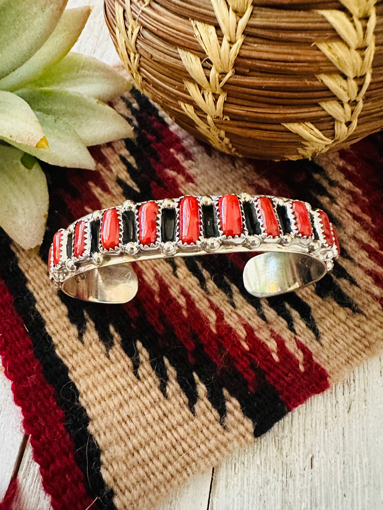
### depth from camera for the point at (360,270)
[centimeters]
Roughly 14.4 centimeters.

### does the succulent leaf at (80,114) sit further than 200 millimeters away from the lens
Nope.

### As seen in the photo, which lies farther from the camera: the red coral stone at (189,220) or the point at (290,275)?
The point at (290,275).

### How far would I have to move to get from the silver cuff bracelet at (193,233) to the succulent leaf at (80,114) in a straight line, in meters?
Roughly 0.044 meters.

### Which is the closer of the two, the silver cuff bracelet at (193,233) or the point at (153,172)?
The silver cuff bracelet at (193,233).

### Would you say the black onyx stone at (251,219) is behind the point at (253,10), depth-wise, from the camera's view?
Yep.

